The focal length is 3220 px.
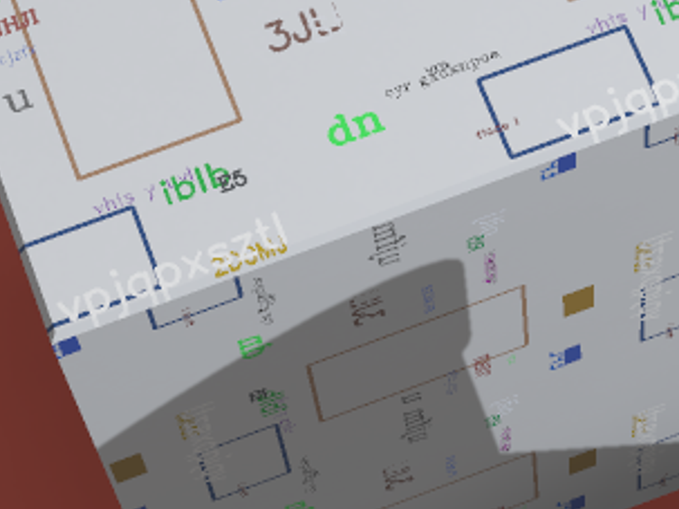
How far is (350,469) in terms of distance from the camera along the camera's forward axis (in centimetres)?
37.6

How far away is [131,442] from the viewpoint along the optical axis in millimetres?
345

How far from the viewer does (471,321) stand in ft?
1.146

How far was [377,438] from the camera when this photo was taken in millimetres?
370

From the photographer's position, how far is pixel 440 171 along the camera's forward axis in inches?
12.55

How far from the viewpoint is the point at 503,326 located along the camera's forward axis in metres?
0.354

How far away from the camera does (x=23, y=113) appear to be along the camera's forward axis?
1.066 feet

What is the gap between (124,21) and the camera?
328 millimetres

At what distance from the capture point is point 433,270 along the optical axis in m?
0.333
